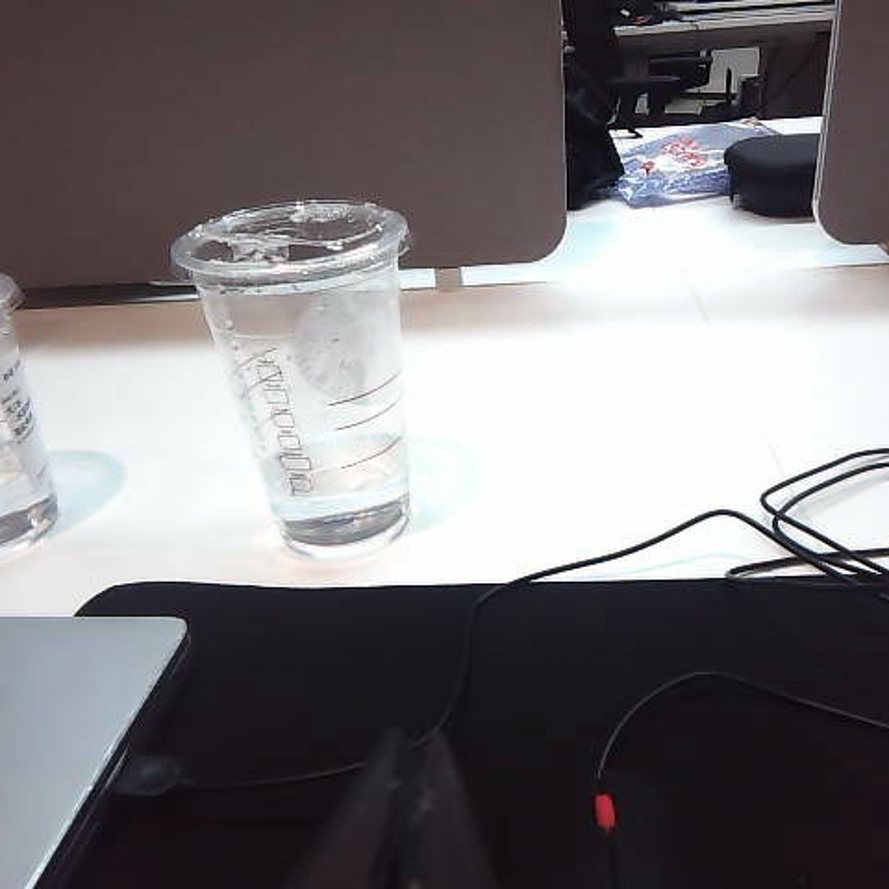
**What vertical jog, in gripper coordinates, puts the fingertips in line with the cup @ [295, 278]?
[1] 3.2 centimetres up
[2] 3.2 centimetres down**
2

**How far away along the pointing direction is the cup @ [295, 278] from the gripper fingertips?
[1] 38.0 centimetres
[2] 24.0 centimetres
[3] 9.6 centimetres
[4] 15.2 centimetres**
2

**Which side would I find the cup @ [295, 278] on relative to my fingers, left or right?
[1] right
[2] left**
2

